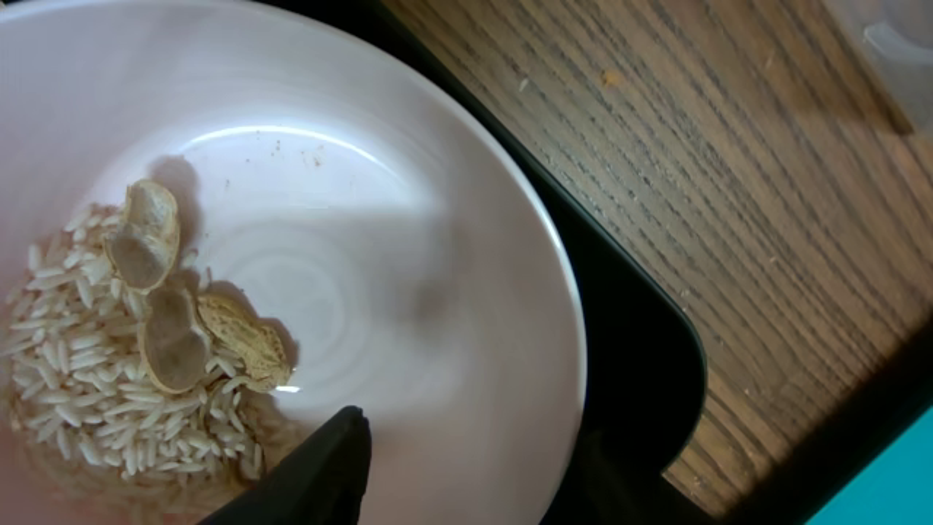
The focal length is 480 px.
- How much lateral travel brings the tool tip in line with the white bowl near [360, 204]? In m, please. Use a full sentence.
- Laterally, the white bowl near [360, 204] lies away from the gripper tips by 0.02m to the left.
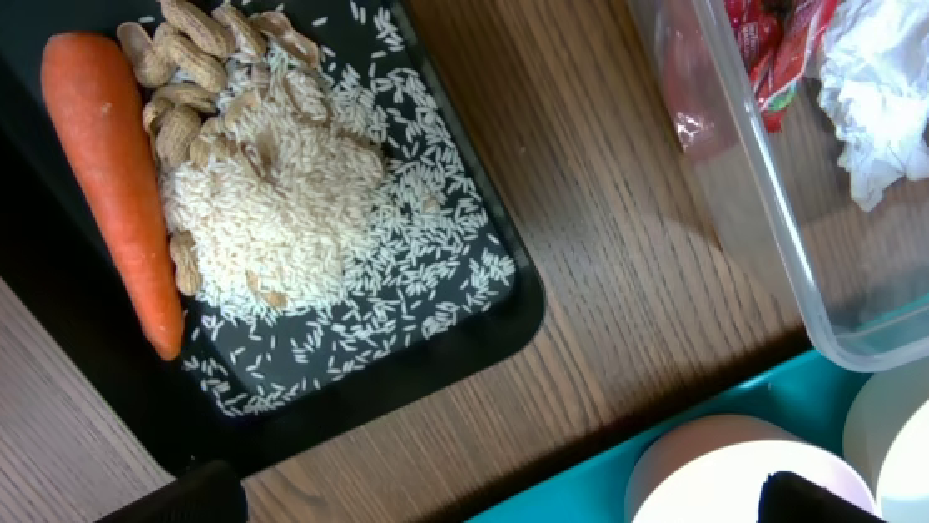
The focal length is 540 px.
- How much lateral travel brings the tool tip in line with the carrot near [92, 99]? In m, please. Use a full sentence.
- Laterally, the carrot near [92, 99] lies away from the gripper tips by 0.15m to the left.
